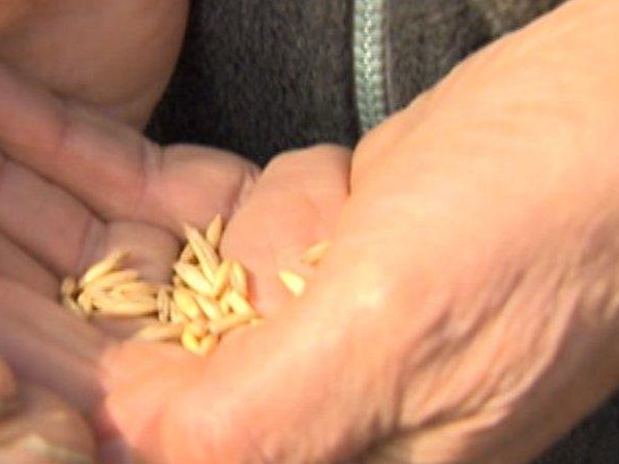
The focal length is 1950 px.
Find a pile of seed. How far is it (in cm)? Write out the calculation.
Location: (182, 299)
Endpoints: (62, 301), (304, 284)
Span in the image = sqrt((304 - 62)**2 + (301 - 284)**2) = 243 px
Actual span ~ 4.0 cm
Distance = focal length * actual span / span in the image = 1950 * 4.0 / 243 = 32.1 cm
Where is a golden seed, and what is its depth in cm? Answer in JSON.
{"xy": [124, 308], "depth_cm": 32.0}
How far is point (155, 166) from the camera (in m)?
0.351
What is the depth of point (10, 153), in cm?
34.1
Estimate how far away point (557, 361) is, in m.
0.291
